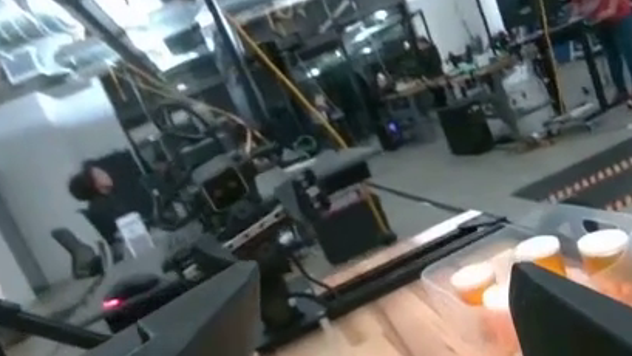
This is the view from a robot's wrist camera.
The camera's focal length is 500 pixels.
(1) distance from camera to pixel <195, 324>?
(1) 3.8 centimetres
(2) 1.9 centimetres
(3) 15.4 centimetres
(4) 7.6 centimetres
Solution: 4
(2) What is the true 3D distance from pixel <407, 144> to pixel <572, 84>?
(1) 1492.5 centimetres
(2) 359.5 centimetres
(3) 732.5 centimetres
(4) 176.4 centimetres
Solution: 4
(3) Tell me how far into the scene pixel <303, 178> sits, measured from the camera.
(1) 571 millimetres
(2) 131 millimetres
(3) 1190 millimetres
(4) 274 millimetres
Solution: 1
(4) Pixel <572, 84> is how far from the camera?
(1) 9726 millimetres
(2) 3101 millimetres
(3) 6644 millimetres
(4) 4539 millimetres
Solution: 4
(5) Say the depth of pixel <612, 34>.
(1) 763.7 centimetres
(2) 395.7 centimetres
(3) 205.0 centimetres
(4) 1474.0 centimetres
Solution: 2
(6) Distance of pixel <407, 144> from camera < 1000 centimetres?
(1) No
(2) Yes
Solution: 2
